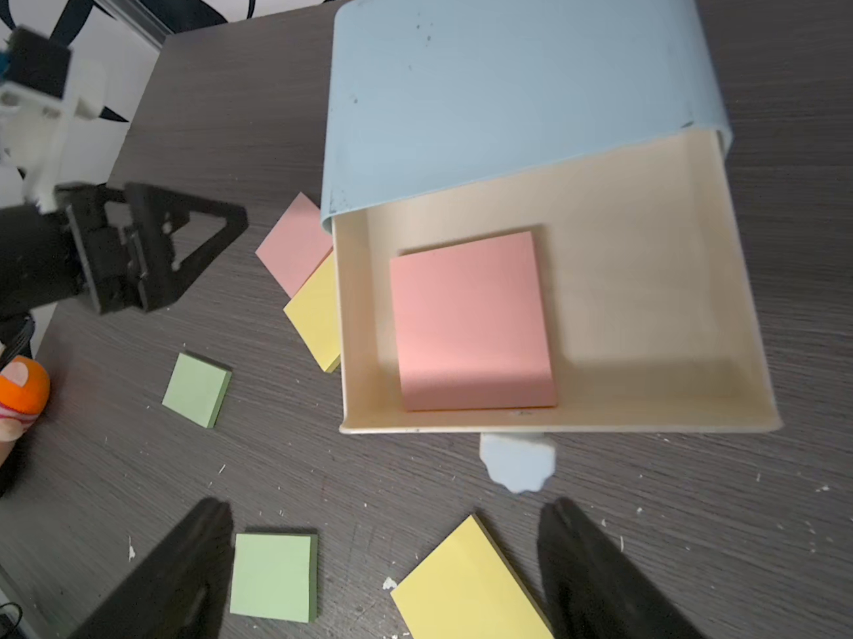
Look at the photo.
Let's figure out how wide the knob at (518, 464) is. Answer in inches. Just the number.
1.1
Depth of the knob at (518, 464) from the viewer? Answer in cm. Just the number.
17.8
